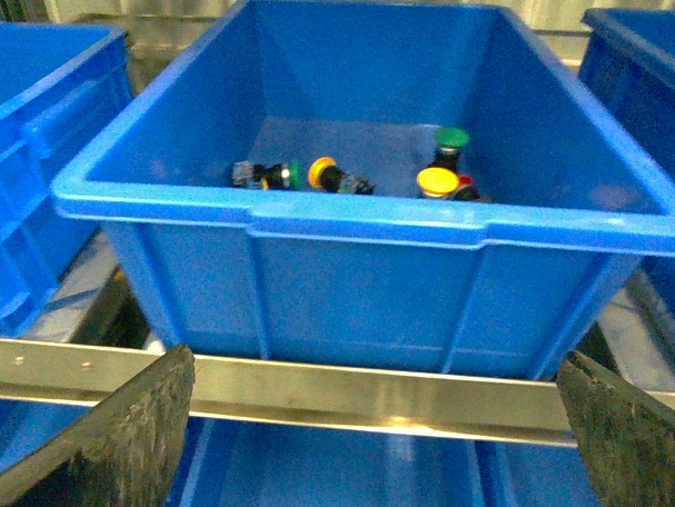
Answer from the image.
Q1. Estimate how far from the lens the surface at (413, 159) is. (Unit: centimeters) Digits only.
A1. 61.2

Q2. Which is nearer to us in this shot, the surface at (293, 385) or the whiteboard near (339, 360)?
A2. No whiteboard visible

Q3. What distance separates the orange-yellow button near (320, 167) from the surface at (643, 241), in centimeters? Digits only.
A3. 37.4

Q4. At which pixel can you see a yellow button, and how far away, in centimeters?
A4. (437, 182), 49.3 centimetres

